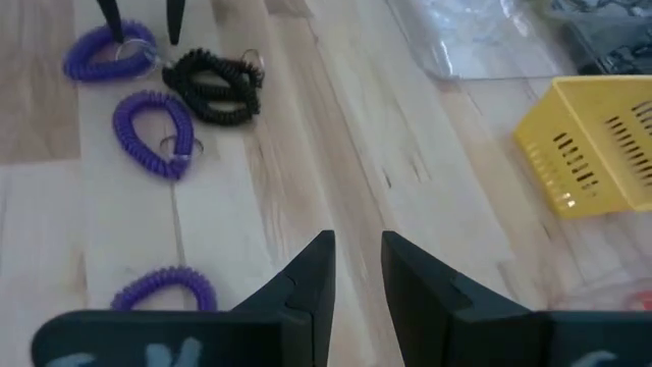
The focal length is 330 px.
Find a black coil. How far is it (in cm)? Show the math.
Pixel: (238, 72)
Edges: (162, 74), (259, 100)
Apparent size = sqrt((259 - 162)**2 + (100 - 74)**2) = 100 px
Actual size ~ 6.1 cm
Distance = focal length * actual size / apparent size = 330 * 6.1 / 100 = 20.1 cm
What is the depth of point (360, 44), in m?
0.29
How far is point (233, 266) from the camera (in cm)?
17.8
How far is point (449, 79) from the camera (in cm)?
30.5
